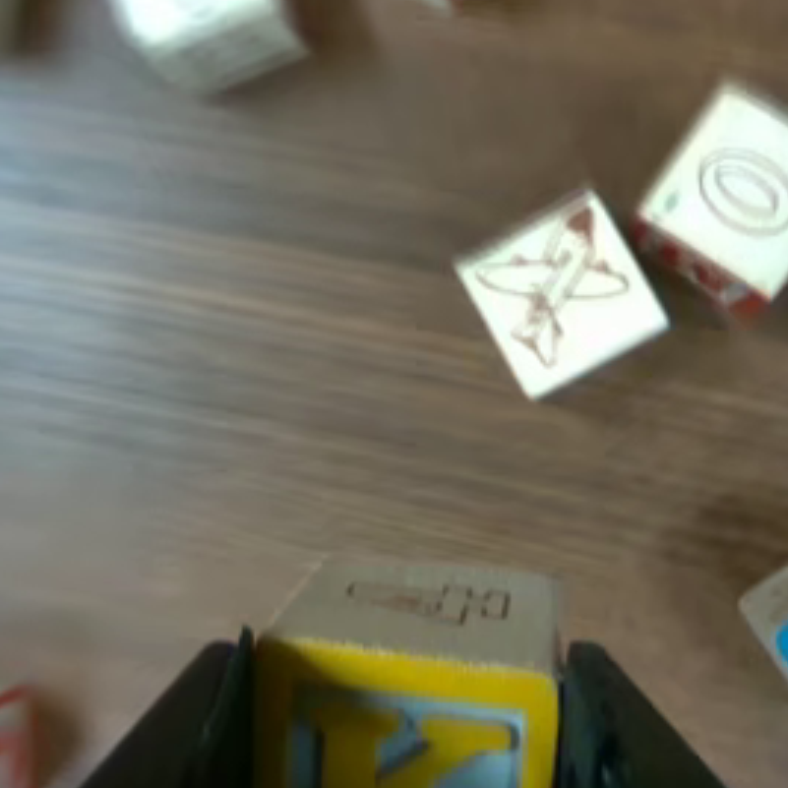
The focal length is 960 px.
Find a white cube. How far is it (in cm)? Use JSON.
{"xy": [556, 284], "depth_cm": 18.4}
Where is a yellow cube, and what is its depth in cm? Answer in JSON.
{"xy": [405, 712], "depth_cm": 8.7}
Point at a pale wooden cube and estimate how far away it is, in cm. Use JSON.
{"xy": [202, 16], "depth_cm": 19.8}
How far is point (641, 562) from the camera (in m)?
0.208
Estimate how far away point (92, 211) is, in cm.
23.0
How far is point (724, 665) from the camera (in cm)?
20.4
